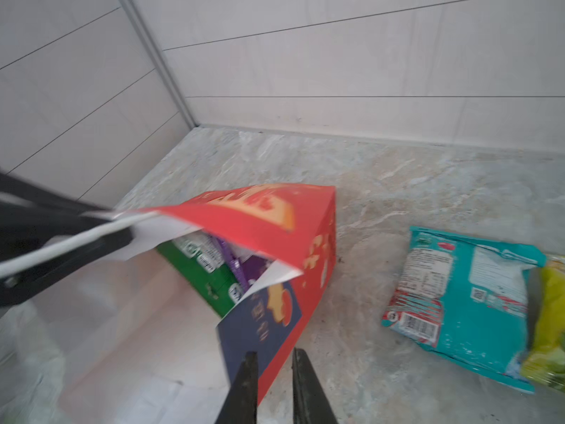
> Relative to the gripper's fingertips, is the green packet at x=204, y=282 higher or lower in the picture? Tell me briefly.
The green packet at x=204, y=282 is higher in the picture.
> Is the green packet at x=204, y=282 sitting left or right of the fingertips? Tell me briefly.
Looks like left.
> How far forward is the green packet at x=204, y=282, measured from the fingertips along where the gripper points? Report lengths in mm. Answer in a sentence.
I'd say 132 millimeters.
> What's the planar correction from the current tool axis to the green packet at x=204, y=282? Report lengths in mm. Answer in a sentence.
Shift 76 millimeters to the left and 72 millimeters down.
